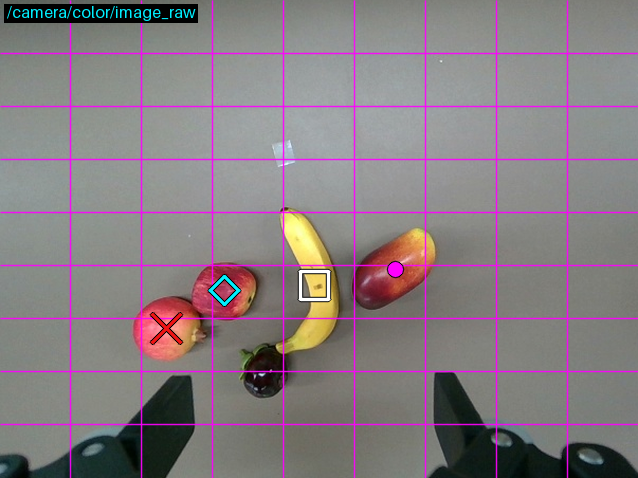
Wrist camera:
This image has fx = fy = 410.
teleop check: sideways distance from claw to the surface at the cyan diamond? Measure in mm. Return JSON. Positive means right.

{"right_mm": -130}

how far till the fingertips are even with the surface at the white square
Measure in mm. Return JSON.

{"estimate_mm": 346}

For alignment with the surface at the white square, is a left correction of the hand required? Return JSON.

{"estimate": true}

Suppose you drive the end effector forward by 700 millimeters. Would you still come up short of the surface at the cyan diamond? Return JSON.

{"estimate": false}

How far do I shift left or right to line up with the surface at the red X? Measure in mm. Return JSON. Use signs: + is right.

{"right_mm": -202}

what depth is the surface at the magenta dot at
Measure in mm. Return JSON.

{"estimate_mm": 490}

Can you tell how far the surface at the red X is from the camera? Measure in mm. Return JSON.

{"estimate_mm": 492}

